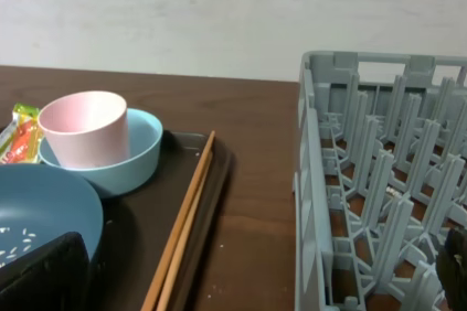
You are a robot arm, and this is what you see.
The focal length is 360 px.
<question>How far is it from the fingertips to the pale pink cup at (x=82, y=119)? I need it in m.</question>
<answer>0.308</answer>
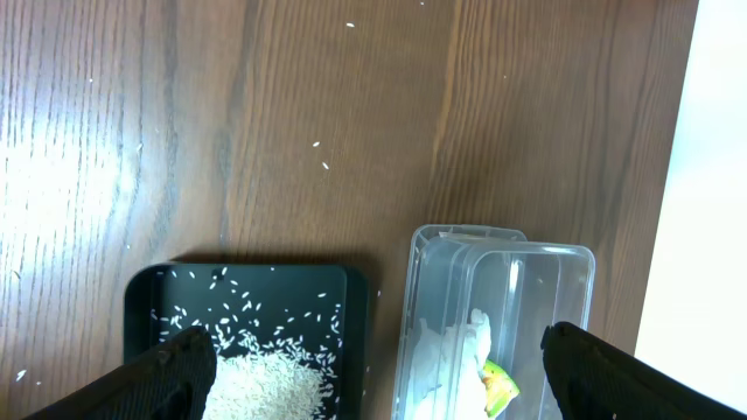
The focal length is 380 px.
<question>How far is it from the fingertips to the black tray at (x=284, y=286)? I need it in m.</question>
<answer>0.268</answer>
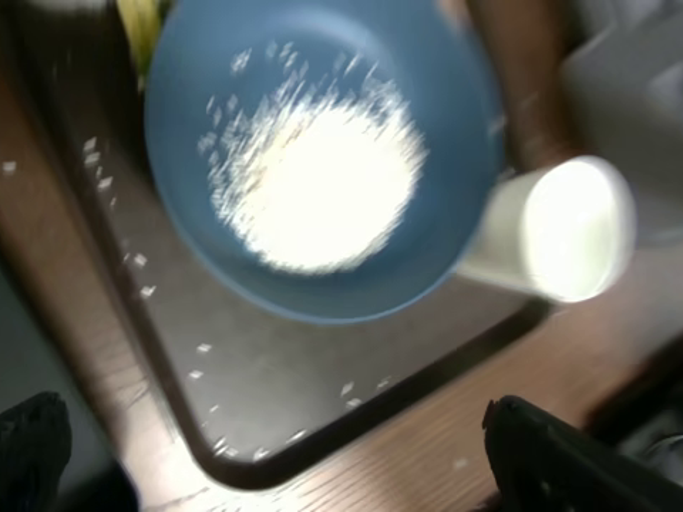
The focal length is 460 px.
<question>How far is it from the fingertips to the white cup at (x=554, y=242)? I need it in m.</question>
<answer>0.231</answer>
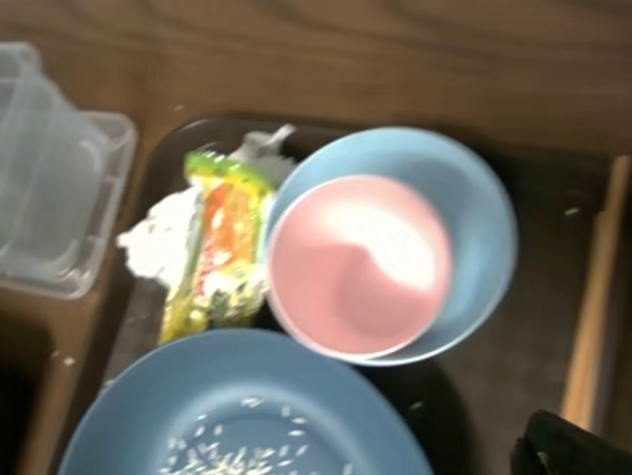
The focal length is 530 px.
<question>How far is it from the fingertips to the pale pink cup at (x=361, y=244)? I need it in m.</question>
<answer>0.151</answer>
